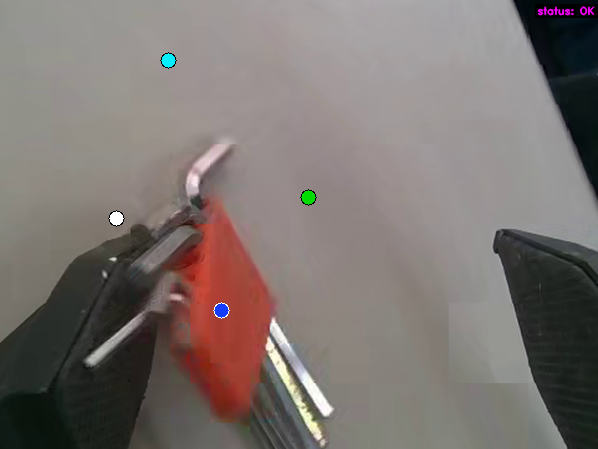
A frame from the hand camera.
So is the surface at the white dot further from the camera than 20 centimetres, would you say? No
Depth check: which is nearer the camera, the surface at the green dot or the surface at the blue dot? The surface at the blue dot
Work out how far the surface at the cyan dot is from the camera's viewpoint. About 11.6 centimetres
